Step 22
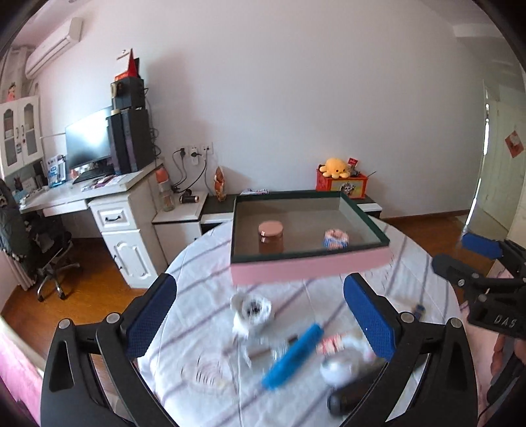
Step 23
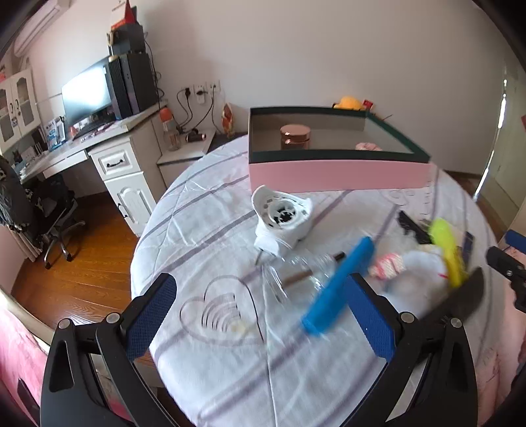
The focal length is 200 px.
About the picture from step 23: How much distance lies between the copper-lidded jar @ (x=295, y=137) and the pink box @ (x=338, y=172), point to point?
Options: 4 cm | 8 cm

8 cm

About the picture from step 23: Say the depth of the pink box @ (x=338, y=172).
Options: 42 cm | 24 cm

24 cm

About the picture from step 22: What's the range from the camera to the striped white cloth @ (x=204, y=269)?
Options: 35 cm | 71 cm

35 cm

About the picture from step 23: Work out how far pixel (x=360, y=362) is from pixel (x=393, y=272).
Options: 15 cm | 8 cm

8 cm

